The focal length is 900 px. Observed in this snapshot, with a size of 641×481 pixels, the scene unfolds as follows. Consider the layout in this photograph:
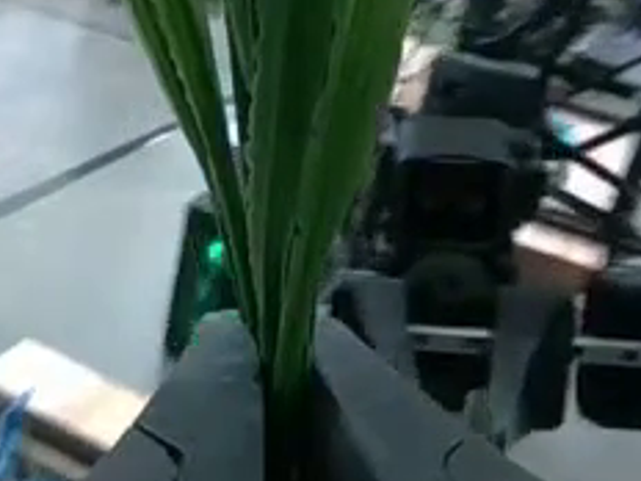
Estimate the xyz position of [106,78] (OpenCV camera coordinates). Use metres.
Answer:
(-1.123, -0.843, 4.546)

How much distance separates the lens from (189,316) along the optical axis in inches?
98.20

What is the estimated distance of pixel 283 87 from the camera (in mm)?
90

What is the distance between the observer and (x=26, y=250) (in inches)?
113.17

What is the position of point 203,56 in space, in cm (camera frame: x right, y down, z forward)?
(-1.2, -1.8, 8.8)

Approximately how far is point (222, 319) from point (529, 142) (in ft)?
0.99

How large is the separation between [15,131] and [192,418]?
3869 mm

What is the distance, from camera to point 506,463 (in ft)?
0.24

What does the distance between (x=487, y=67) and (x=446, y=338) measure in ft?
0.45

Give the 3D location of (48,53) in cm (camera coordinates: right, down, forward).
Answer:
(-148.2, -101.3, 468.7)

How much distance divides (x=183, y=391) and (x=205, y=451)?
1.2cm

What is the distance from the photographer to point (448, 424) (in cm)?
7.9

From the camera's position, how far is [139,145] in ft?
12.79

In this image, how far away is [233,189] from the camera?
0.09 meters

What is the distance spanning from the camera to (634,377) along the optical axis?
0.37 m

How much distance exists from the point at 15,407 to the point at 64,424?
0.193ft

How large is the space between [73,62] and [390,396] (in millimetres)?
4857

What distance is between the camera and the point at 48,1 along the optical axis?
5179mm
